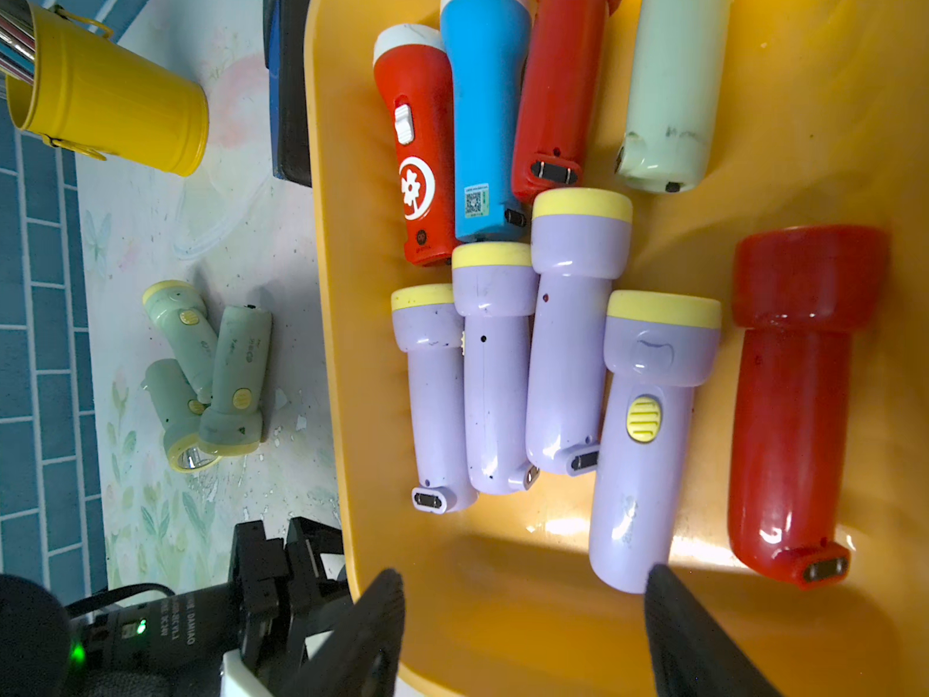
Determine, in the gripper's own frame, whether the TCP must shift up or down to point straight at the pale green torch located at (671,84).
up
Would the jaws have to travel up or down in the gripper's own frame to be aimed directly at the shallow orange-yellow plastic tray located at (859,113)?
up
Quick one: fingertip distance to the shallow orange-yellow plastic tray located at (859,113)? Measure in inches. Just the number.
7.9
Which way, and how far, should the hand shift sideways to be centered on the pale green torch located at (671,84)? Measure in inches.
right 2.4
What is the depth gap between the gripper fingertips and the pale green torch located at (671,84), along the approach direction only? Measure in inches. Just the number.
4.9
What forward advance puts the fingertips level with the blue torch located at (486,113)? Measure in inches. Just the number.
7.0
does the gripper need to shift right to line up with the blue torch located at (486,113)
No
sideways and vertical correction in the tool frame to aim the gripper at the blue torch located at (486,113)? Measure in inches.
left 0.7, then up 4.0
